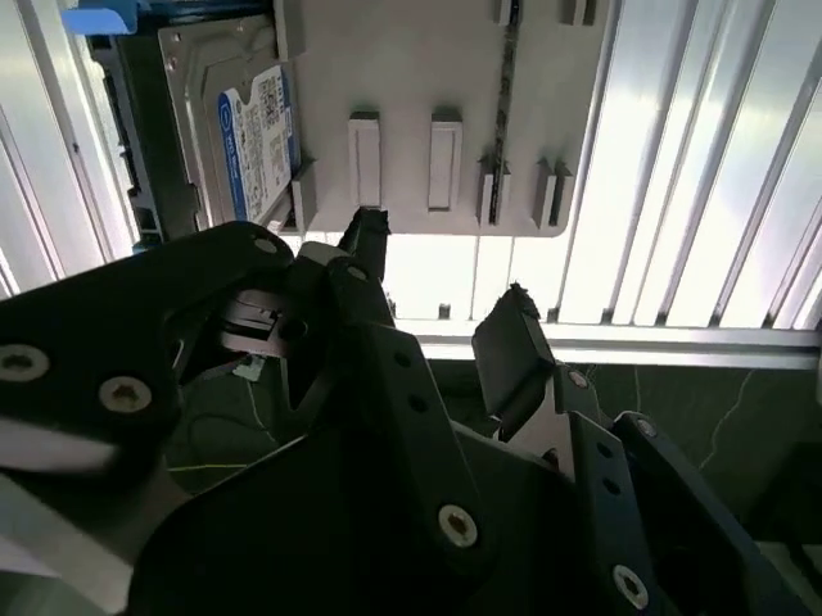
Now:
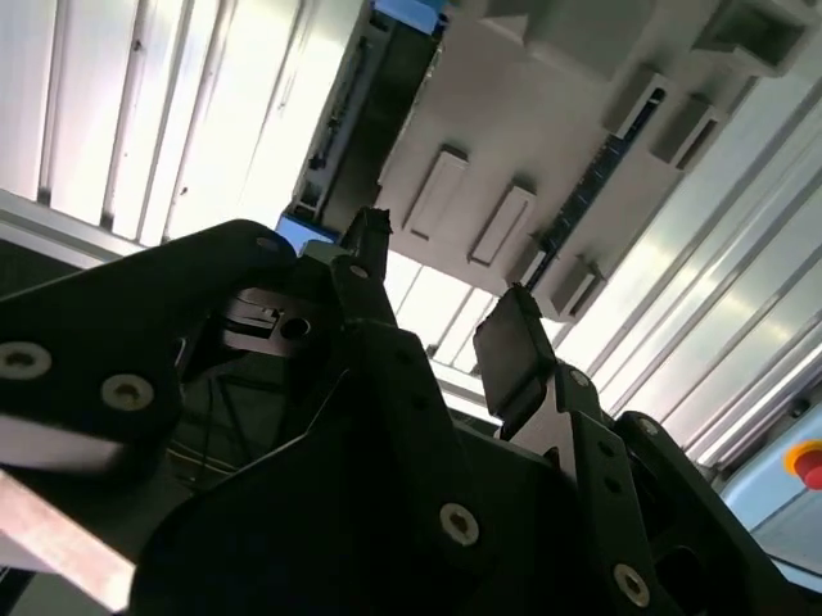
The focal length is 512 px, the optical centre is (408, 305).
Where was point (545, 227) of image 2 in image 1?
[491, 148]
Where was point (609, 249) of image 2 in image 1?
[569, 139]
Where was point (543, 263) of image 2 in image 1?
[495, 185]
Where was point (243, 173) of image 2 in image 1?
hidden
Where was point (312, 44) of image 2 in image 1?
hidden
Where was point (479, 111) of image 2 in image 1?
[366, 65]
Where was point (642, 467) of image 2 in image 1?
on the gripper
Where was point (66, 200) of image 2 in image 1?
hidden
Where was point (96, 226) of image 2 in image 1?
hidden
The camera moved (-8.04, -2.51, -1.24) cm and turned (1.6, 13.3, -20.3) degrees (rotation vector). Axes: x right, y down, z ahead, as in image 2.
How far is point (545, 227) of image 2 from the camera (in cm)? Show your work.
In image 1: (491, 148)
Lens distortion: small
Without the rotation = (491, 148) rotated by (-1.6, -13.3, 20.3) degrees = (419, 183)
Disparity in x = 419 − 545 = -126 px
Pixels from centre = 419 − 408 = 11 px
Depth = (focal length × move right − pixels from centre × move ahead) / disparity = (512 × (-8.04) − 11 × (-1.24)) / (-126) = (-4116.48 − (-13.64)) / (-126) = -4102.84 / (-126) = 32.6 cm
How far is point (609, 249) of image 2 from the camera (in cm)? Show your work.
In image 1: (569, 139)
Lens distortion: small
Without the rotation = (569, 139) rotated by (-1.6, -13.3, 20.3) degrees = (488, 205)
Disparity in x = 488 − 609 = -121 px
Pixels from centre = 488 − 408 = 80 px
Depth = (focal length × move right − pixels from centre × move ahead) / disparity = (512 × (-8.04) − 80 × (-1.24)) / (-121) = (-4116.48 − (-99.2)) / (-121) = -4017.28 / (-121) = 33.2 cm
